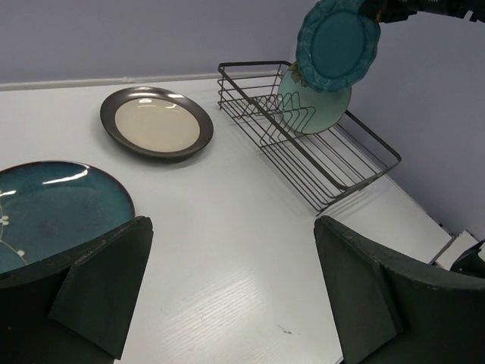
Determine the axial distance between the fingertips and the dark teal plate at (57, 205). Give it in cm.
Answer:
16.6 cm.
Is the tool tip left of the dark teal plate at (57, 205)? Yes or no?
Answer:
No.
